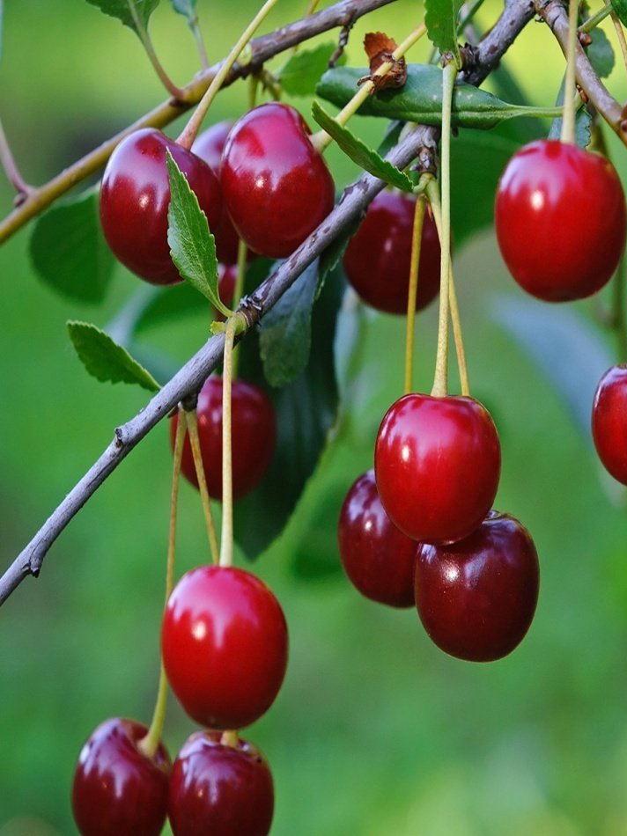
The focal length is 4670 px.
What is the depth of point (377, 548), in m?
0.690
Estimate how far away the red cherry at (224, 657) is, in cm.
64.9
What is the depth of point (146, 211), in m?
0.674
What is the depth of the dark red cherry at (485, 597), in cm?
66.9
